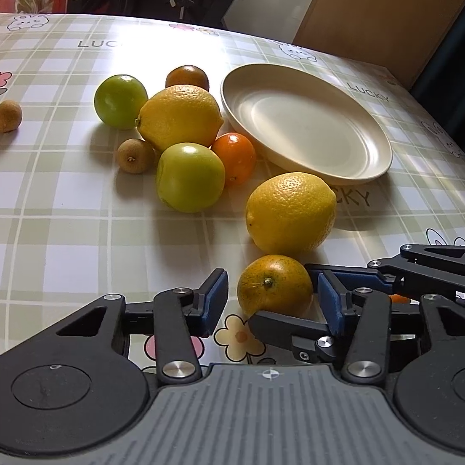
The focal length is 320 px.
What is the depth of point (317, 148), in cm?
31.6
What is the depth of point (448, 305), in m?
0.085
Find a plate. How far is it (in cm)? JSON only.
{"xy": [299, 120], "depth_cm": 34.0}
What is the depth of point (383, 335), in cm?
7.2
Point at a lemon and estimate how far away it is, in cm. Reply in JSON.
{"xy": [290, 213], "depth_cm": 18.4}
